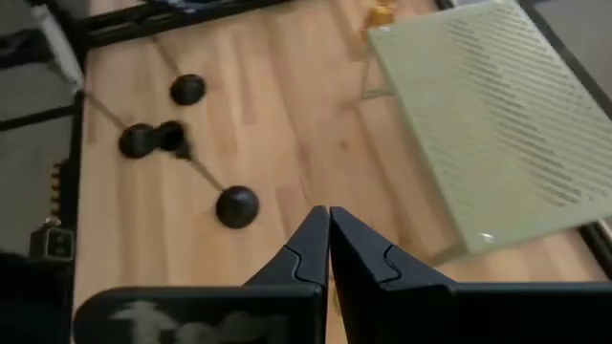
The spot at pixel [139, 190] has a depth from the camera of 509 mm.
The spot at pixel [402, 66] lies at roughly 403 mm from the camera.
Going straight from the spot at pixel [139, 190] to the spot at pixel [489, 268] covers 542 mm.
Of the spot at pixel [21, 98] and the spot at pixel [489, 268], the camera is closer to the spot at pixel [489, 268].
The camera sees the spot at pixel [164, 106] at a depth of 574 mm.
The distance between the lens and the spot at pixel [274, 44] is 616 mm.
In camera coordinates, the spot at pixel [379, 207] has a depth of 471 mm.
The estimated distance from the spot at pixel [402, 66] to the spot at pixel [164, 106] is 420 mm.
